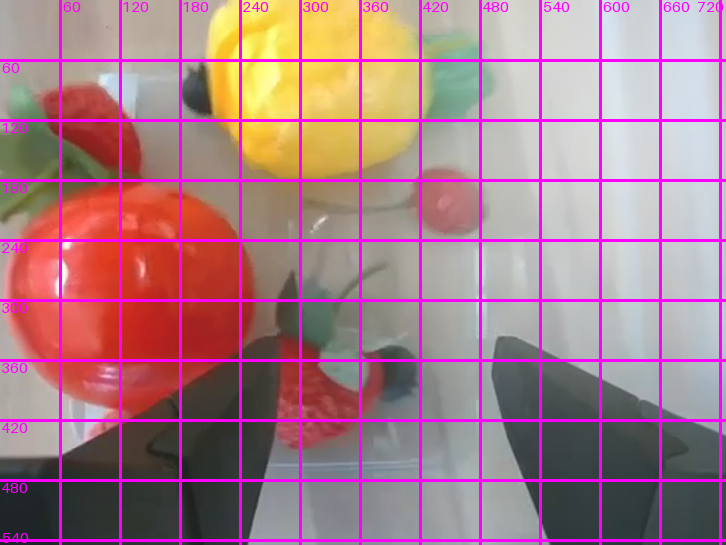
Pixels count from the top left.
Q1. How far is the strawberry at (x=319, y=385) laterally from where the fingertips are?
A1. Left: 0.019 m.

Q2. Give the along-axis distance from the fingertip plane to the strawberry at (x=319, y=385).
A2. 0.016 m.

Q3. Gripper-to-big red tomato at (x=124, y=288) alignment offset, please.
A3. Left: 0.058 m and up: 0.018 m.

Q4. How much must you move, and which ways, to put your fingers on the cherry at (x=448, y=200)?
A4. Right: 0.018 m, up: 0.027 m and forward: 0.050 m.

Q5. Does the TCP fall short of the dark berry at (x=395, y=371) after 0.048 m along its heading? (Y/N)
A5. N.

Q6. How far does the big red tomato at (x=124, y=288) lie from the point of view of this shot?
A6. 0.102 m.

